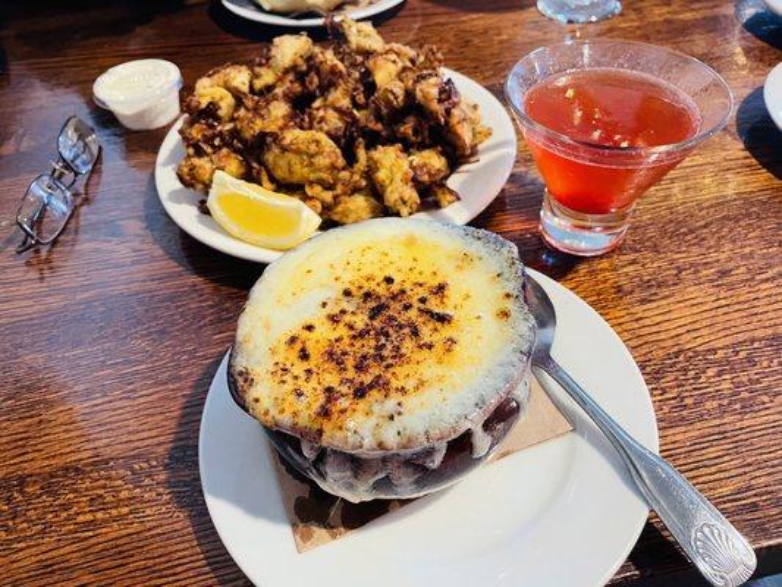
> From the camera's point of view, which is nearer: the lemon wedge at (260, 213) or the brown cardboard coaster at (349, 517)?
the brown cardboard coaster
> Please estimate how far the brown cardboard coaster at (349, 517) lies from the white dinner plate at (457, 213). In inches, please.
approximately 8.1 inches
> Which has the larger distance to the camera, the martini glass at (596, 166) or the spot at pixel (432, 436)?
the martini glass at (596, 166)
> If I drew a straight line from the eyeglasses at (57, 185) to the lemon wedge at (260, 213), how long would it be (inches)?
approximately 5.8 inches
